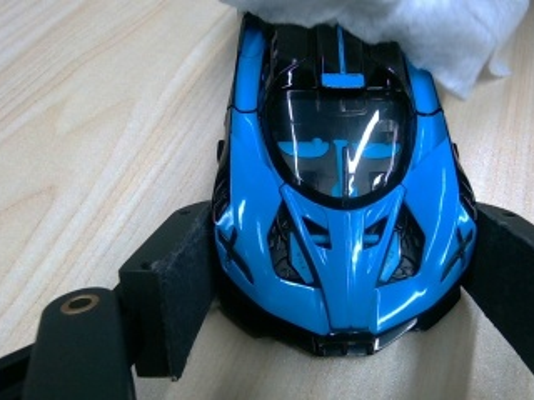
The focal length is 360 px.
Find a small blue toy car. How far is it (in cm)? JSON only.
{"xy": [344, 212], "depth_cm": 7.7}
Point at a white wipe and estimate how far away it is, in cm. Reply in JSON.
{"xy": [453, 34], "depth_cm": 9.9}
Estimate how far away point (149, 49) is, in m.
0.146
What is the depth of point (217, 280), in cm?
8.5
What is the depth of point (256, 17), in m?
0.105
